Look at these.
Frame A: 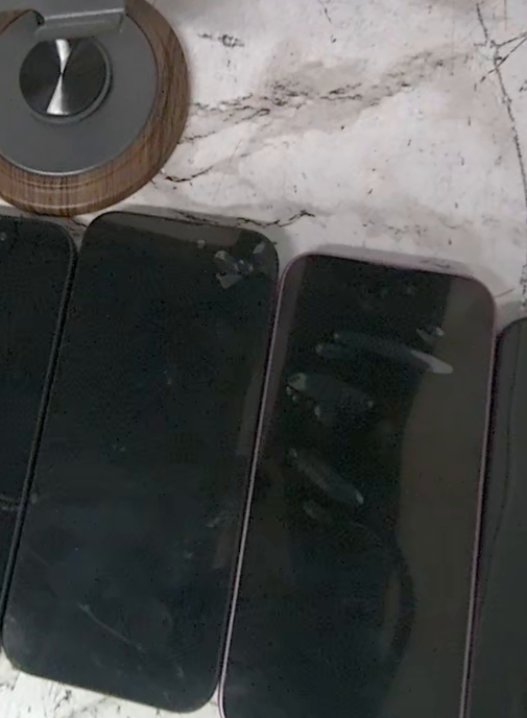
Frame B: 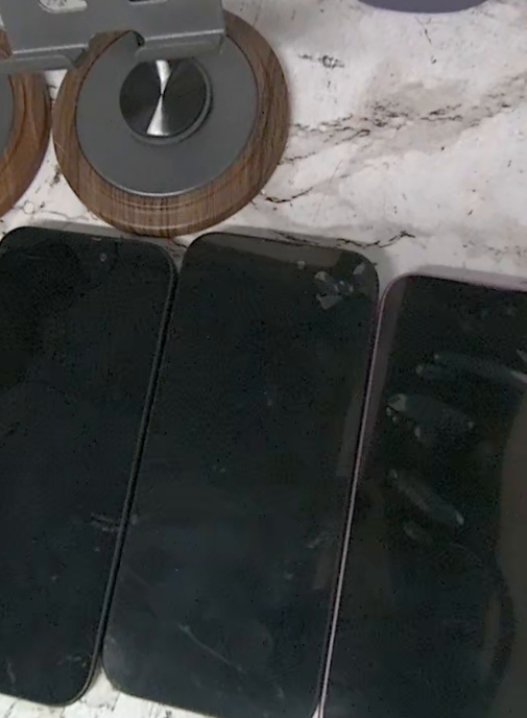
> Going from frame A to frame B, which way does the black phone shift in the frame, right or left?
right
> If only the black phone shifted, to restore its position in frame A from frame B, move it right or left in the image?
left
